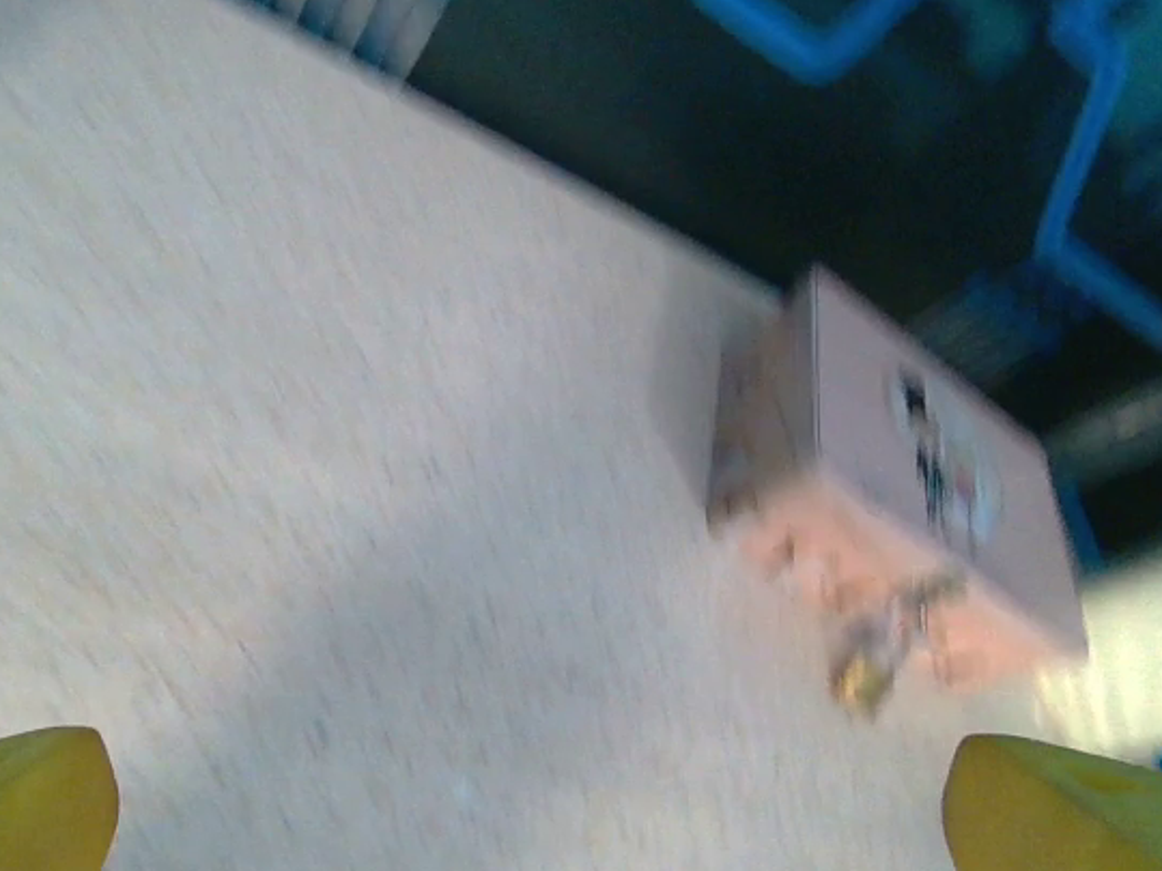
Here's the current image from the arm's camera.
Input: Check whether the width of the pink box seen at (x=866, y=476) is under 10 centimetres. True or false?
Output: false
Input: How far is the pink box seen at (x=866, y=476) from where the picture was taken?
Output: 46.1 centimetres
